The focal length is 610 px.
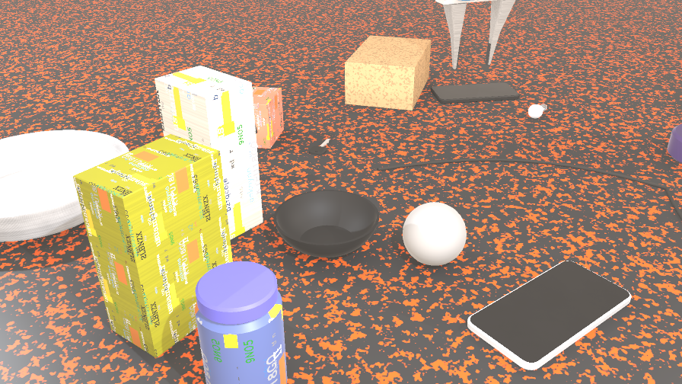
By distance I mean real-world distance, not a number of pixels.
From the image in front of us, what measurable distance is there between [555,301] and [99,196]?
16.57 inches

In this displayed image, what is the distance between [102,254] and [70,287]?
14.0 centimetres

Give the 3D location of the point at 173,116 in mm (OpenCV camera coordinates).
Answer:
(-181, -81, 656)

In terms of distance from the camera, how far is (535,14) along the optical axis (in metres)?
1.631

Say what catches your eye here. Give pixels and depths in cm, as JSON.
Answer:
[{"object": "box", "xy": [387, 72], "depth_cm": 101.4}, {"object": "ball", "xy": [434, 233], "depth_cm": 60.8}]

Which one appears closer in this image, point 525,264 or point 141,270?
point 141,270

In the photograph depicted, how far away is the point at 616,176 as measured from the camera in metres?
0.819

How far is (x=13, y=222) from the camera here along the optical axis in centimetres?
66.3

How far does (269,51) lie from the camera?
1.349 meters

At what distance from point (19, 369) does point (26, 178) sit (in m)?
0.374

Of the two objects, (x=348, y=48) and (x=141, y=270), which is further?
(x=348, y=48)

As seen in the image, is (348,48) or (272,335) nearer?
(272,335)

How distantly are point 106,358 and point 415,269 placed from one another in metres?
0.312

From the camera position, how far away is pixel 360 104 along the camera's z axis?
105.5 cm

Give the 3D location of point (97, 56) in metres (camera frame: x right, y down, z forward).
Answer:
(-0.532, -0.297, 1.328)

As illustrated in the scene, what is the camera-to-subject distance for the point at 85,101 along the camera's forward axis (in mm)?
1083

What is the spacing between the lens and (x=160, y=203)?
48.5cm

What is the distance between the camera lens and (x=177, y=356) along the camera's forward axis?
1.751ft
